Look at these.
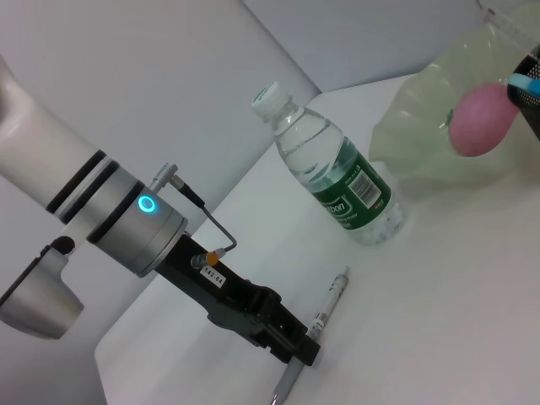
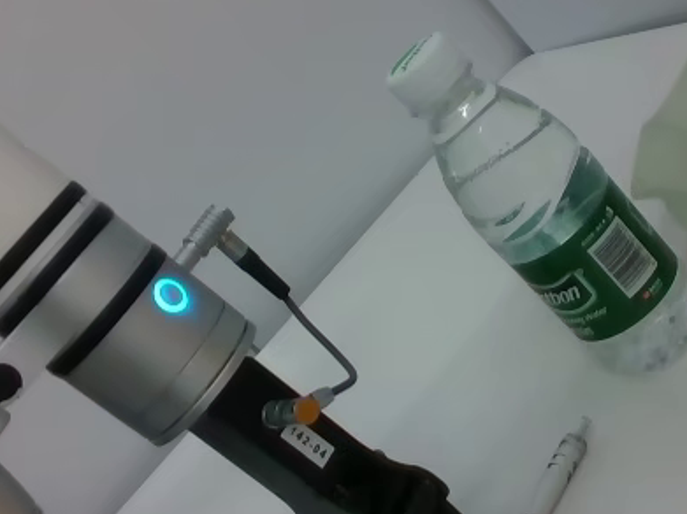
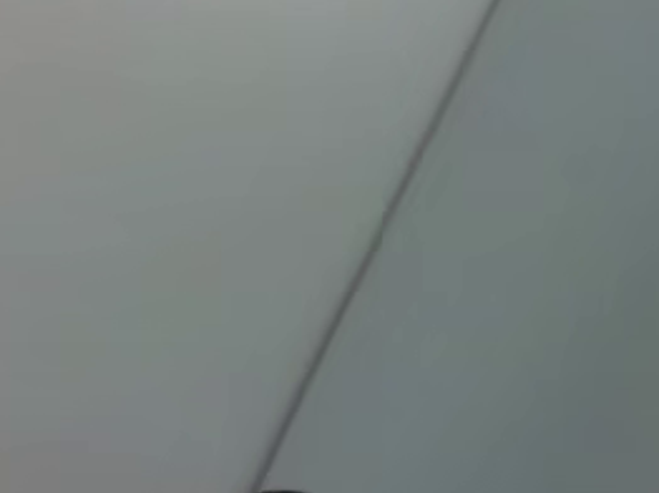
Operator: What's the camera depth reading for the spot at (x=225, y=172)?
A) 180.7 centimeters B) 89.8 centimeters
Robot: B)
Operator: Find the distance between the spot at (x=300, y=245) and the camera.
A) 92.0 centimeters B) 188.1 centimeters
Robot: A)
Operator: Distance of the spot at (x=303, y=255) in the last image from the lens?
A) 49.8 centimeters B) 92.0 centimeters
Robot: B)
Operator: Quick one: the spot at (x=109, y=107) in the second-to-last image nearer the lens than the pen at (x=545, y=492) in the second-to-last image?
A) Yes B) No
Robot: B)
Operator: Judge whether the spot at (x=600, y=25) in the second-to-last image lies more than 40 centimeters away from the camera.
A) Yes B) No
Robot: A)
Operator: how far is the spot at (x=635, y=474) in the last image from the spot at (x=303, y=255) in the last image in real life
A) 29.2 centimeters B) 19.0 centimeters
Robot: A)
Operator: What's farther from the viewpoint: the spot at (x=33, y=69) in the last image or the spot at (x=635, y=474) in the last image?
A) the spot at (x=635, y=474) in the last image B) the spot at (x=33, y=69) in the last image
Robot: B)
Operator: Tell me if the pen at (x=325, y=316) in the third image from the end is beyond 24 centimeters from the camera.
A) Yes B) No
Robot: A)
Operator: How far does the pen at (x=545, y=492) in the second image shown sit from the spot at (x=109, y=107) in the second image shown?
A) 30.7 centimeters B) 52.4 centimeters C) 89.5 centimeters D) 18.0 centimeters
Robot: B)
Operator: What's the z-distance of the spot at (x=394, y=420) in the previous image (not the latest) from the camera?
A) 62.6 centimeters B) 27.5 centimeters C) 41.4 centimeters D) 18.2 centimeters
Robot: A)
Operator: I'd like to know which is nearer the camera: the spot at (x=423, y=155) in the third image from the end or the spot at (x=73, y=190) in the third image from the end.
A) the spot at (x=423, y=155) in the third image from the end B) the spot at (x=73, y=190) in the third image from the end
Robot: B)
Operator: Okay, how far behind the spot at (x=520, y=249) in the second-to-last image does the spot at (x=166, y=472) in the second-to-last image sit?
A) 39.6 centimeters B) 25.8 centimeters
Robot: A)
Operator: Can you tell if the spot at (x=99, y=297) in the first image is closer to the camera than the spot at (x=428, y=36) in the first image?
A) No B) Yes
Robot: A)
